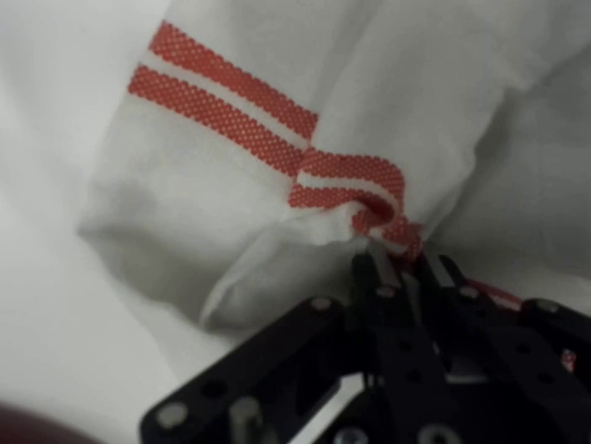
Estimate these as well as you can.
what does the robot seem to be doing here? It seems to be grasping or handling a piece of cloth, maybe to fold or move it.
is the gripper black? Yes, the gripper is mostly black.
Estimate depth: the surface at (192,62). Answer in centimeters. 13.8 cm
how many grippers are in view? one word One
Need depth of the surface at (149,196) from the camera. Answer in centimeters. 15.6 cm
